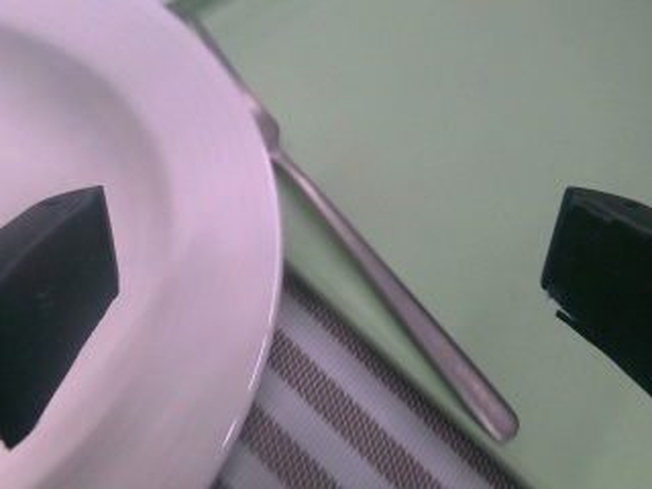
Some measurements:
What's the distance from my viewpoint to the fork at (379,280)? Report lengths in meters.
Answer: 0.161 m
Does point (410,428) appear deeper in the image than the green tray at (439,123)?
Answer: No
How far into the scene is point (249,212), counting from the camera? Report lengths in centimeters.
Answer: 12.7 cm
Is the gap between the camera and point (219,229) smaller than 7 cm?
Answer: No
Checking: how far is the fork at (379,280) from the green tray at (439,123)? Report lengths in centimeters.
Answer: 7.9 cm
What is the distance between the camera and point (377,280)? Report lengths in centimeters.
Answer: 16.1 cm
